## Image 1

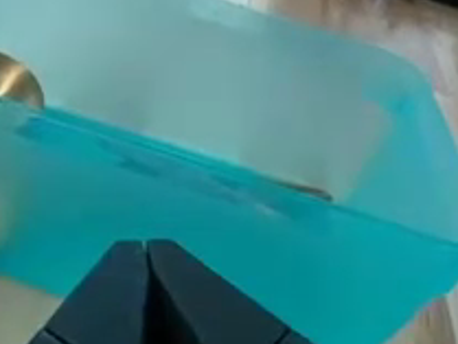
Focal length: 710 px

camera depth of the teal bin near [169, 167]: 19 cm
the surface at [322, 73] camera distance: 30 cm
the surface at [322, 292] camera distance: 21 cm
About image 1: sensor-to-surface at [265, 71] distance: 30 cm
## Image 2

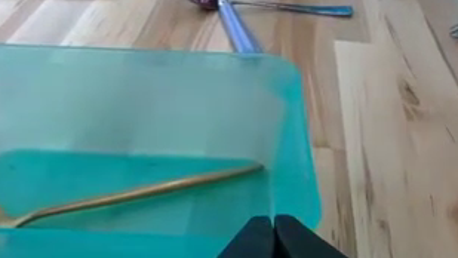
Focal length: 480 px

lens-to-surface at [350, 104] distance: 34 cm
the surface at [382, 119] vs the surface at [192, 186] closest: The surface at [192, 186]
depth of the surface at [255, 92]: 27 cm
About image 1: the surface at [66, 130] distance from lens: 18 cm
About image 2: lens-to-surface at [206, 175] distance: 28 cm
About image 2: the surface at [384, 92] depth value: 35 cm
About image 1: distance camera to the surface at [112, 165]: 19 cm
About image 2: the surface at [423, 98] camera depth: 35 cm
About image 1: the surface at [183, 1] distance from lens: 29 cm
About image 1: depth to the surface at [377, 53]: 30 cm
